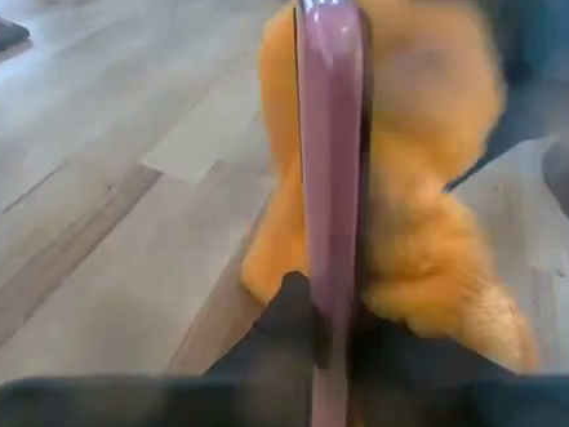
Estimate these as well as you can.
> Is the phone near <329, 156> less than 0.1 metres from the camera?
Yes.
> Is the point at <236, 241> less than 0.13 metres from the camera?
No.
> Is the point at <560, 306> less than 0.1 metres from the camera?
No.
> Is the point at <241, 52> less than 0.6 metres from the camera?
Yes.
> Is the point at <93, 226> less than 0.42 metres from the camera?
Yes.
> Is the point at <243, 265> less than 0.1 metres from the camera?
No.
